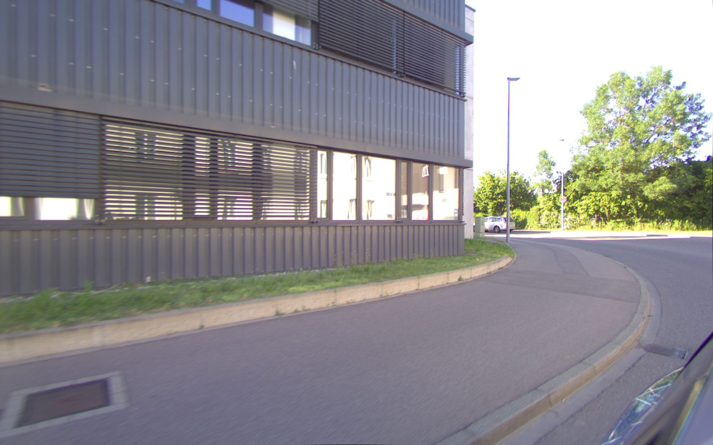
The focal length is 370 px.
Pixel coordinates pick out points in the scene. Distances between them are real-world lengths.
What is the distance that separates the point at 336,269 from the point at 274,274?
1.33 metres

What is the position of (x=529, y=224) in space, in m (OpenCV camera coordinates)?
(18.61, 0.59, 38.65)

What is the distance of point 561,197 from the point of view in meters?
35.5

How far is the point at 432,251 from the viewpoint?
1000 cm

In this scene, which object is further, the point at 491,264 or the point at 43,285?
the point at 491,264

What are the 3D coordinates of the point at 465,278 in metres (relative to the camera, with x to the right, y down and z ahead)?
(2.51, 1.28, 8.14)

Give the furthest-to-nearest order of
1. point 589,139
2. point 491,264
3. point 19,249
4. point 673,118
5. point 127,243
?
1. point 589,139
2. point 673,118
3. point 491,264
4. point 127,243
5. point 19,249

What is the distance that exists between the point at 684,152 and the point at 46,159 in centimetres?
3866

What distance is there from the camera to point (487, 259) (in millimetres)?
9768

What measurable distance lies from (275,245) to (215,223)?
1.24m

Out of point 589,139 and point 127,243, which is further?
point 589,139

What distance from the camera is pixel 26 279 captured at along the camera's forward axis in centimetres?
505

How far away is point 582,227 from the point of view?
35.4 m

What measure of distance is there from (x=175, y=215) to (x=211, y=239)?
70 centimetres

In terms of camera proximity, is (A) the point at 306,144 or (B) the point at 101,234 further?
(A) the point at 306,144

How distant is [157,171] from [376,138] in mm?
4862

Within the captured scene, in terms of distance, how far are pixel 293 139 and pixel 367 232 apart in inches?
109

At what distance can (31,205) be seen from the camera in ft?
16.8

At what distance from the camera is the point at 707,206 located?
107 ft

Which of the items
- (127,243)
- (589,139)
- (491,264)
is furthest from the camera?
(589,139)

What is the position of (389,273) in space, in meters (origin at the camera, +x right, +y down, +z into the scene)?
(0.72, 1.01, 7.00)

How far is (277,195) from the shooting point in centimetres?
715

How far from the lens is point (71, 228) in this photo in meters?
5.31
